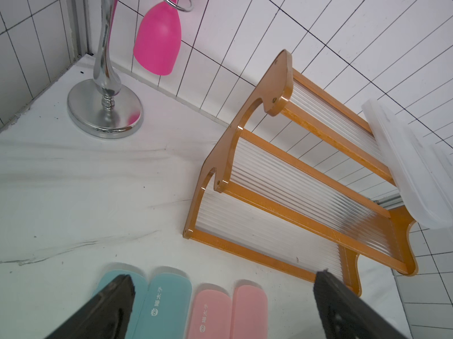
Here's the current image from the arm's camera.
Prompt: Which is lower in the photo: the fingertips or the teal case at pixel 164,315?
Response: the teal case at pixel 164,315

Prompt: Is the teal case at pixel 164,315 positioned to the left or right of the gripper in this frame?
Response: left

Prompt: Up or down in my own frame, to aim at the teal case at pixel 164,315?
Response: down

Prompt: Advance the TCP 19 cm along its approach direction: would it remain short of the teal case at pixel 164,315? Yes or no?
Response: no

